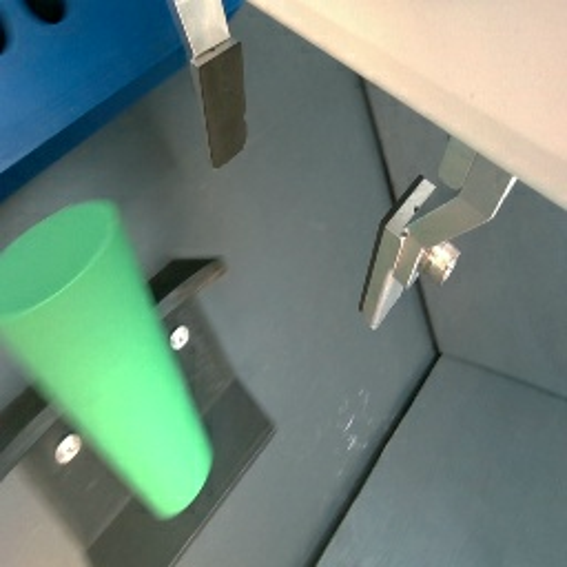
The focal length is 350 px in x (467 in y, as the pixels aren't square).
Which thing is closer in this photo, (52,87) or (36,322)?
(36,322)

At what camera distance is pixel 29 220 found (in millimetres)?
187

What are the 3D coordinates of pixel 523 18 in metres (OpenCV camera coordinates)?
(0.044, -0.036, 0.061)

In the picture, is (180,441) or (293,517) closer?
(180,441)

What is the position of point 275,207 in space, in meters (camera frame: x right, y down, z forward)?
(-0.001, -0.045, 0.272)

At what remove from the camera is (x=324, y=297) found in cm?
30.2

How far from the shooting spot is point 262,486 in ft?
0.895

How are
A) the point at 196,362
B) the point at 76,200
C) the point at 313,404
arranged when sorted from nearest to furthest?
the point at 76,200
the point at 196,362
the point at 313,404

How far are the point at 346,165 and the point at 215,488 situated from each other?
22.5 cm

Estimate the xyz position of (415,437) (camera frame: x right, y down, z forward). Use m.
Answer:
(0.138, 0.116, 0.343)

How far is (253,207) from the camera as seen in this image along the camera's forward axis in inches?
10.31

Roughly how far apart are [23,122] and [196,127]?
0.109 meters

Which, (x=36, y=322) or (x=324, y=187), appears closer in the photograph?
(x=36, y=322)

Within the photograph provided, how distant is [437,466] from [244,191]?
26.9 centimetres

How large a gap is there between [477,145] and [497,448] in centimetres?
35.6

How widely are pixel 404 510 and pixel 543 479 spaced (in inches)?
5.78

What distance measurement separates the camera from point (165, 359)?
0.492ft

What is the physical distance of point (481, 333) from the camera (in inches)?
14.49

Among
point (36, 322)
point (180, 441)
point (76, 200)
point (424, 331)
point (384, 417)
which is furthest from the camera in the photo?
point (424, 331)

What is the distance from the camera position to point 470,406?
0.362m

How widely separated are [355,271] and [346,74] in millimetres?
134

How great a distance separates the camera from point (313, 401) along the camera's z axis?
299 mm

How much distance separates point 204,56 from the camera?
11.3 cm
